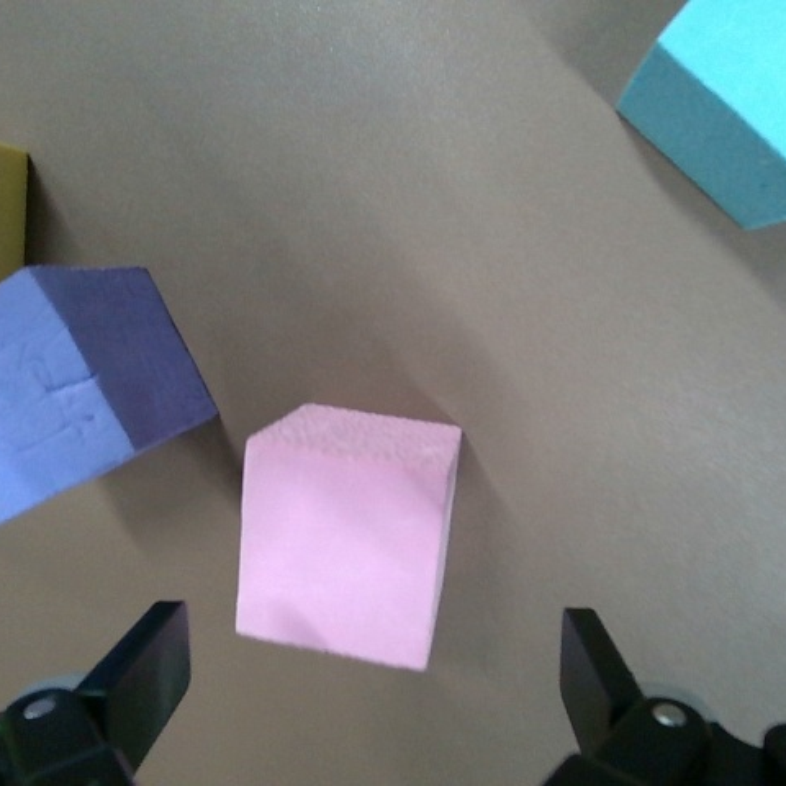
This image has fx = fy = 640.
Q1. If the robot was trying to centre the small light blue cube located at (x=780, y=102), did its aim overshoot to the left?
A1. yes

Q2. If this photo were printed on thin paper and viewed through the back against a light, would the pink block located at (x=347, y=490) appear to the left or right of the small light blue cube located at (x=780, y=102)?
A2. right

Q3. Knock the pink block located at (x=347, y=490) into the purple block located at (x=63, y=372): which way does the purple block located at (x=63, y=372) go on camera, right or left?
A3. left

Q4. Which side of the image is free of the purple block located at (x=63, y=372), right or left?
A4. right

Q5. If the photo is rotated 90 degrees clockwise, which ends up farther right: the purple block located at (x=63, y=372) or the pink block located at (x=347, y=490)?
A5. the purple block

